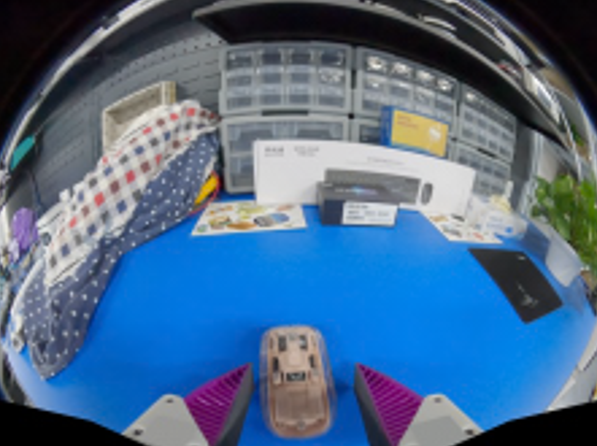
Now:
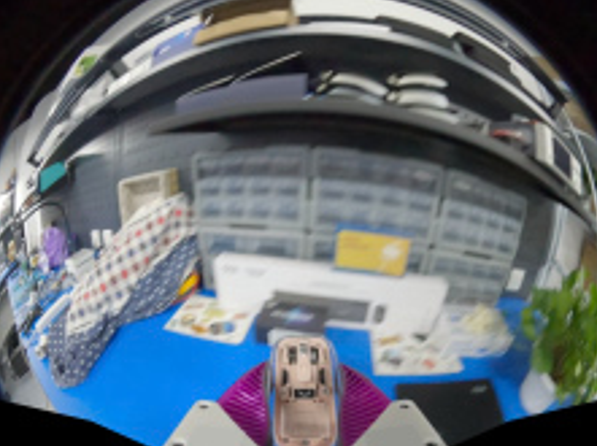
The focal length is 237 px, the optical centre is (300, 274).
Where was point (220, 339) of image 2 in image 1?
[274, 229]
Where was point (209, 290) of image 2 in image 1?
[232, 194]
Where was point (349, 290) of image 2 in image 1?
[402, 167]
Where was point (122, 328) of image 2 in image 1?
[126, 255]
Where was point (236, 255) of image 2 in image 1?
[276, 139]
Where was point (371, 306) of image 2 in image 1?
[420, 184]
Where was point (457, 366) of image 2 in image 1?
[497, 240]
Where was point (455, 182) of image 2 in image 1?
[466, 92]
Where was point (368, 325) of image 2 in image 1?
[418, 205]
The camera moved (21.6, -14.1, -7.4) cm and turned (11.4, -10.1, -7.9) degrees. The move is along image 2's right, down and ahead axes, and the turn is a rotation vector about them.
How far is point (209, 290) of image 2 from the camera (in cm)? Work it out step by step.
In image 1: (232, 194)
Lens distortion: too large to triangulate
Estimated depth ≈ 66.1 cm
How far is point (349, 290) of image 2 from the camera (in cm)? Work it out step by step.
In image 1: (402, 167)
Lens distortion: too large to triangulate
Estimated depth ≈ 49.7 cm
